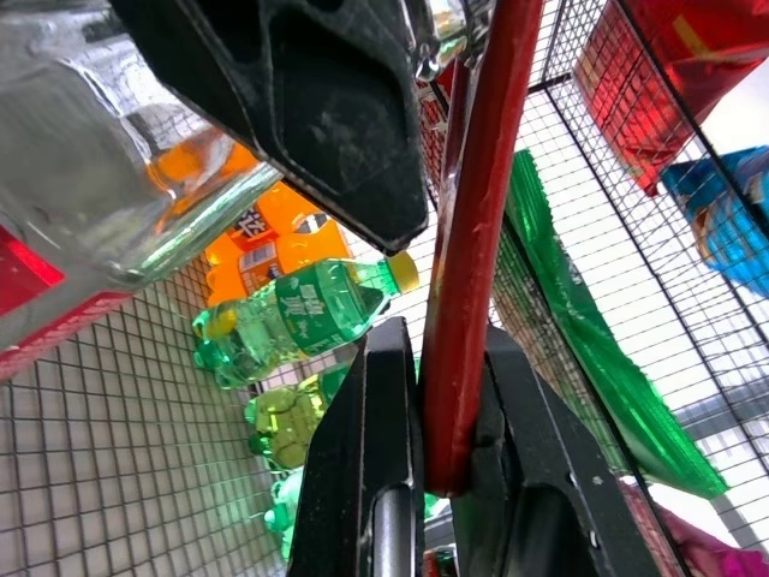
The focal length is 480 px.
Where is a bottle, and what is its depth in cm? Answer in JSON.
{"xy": [316, 309], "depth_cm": 30.8}
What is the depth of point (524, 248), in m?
0.199
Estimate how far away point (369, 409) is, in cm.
6.8
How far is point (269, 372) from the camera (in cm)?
32.5
